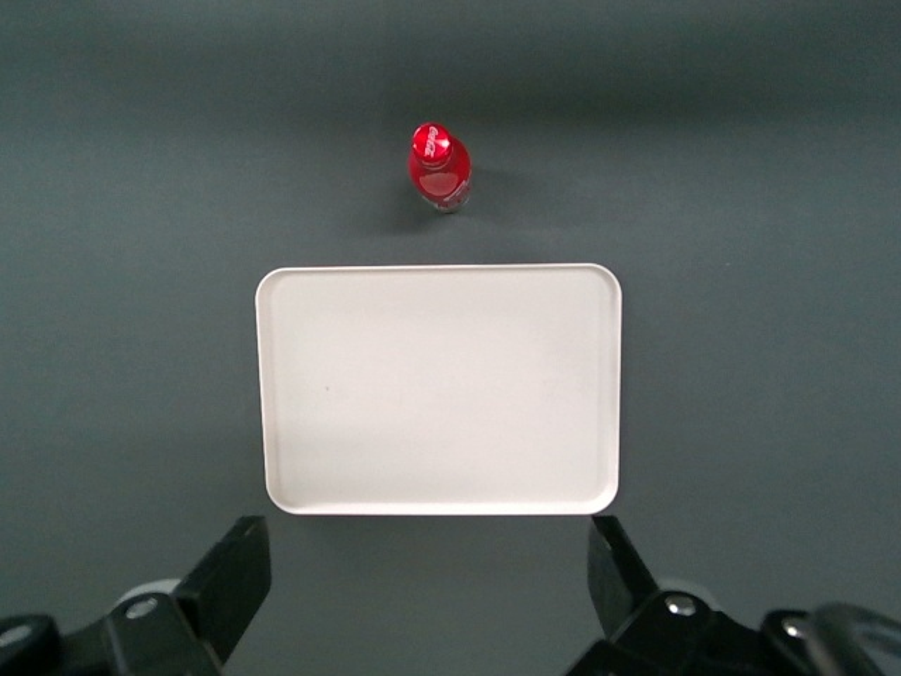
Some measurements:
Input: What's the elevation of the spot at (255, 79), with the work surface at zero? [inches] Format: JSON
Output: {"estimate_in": 0.0}
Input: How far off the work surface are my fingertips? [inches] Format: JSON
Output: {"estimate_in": 16.4}
